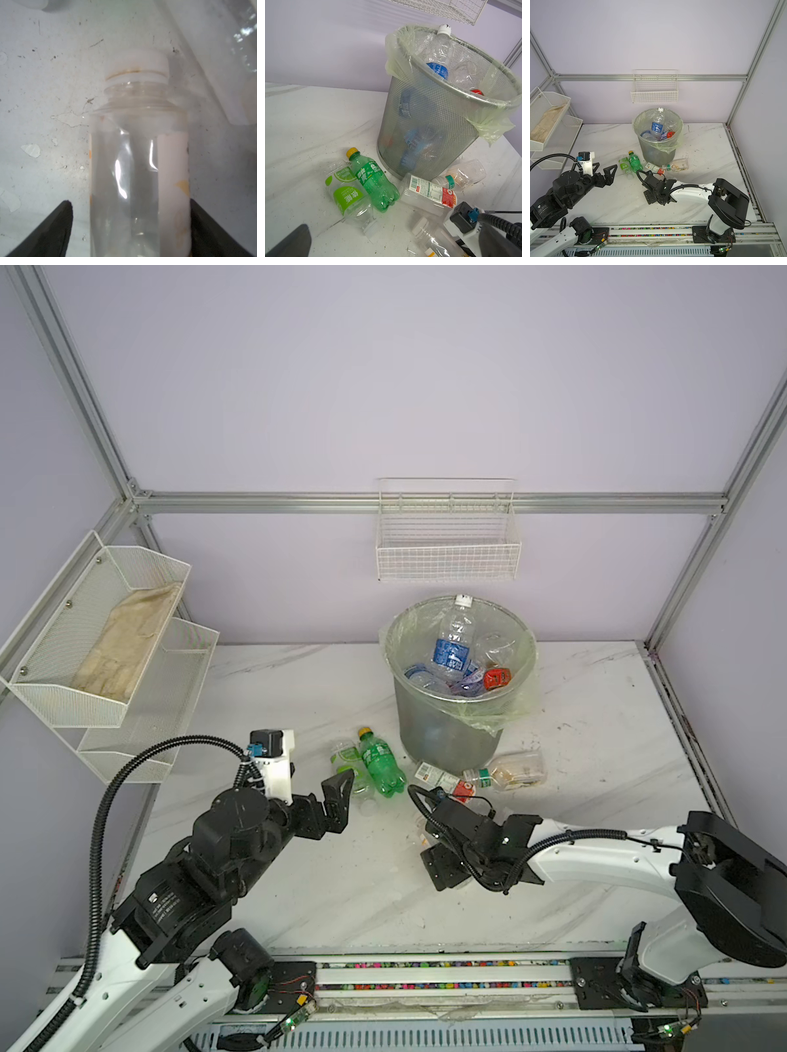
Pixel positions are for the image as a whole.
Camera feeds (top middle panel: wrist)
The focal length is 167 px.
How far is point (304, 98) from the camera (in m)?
0.531
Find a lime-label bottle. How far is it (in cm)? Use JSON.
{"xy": [348, 196], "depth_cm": 32.7}
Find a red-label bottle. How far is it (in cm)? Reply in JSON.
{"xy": [428, 192], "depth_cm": 37.9}
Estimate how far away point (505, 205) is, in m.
0.508
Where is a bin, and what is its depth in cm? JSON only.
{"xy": [422, 127], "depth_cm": 32.0}
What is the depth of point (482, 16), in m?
0.601
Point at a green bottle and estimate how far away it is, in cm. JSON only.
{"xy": [373, 183], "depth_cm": 36.3}
